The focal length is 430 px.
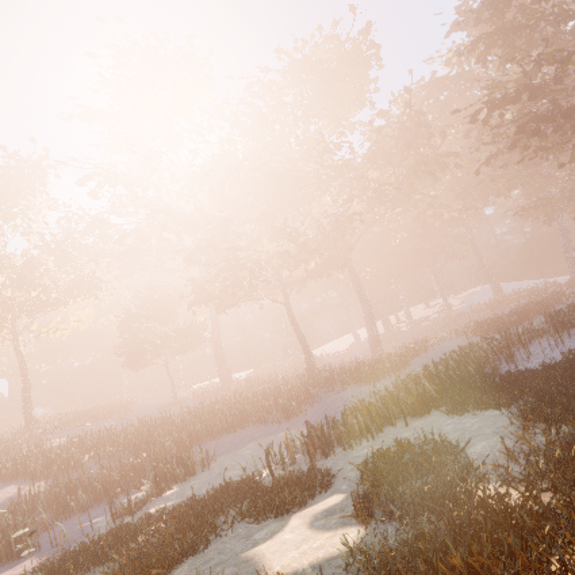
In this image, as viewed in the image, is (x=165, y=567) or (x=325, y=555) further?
(x=165, y=567)

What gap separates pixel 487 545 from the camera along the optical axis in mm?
4957

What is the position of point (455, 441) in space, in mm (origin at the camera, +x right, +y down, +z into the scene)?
(4009, 3666, 10282)

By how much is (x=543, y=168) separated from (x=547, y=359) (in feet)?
138

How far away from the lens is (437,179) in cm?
4377

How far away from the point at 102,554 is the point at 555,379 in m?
13.3

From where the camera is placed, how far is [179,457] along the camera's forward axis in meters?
20.4

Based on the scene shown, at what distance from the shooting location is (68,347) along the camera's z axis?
246 feet

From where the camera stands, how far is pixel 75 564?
11.4 meters

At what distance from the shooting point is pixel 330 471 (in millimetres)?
11059

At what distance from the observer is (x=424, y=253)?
65077mm

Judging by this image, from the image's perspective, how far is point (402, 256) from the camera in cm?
6975

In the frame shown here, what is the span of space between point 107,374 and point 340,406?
48.2 meters

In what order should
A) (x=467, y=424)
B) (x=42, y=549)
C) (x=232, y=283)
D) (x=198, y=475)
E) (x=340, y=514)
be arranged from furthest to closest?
(x=232, y=283) > (x=198, y=475) > (x=42, y=549) > (x=467, y=424) > (x=340, y=514)

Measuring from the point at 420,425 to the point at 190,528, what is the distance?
7.48 m

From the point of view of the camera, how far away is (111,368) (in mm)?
63989

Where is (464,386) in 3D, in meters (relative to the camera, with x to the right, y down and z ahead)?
(6.90, 3.82, 16.73)

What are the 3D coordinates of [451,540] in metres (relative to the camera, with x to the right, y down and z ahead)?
(2.07, 3.19, 5.47)

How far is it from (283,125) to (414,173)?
14.4 meters

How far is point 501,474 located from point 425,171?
3732cm

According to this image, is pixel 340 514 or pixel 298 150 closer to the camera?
pixel 340 514

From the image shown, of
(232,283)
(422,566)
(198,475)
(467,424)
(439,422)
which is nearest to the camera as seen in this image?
(422,566)

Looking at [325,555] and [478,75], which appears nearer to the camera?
[325,555]
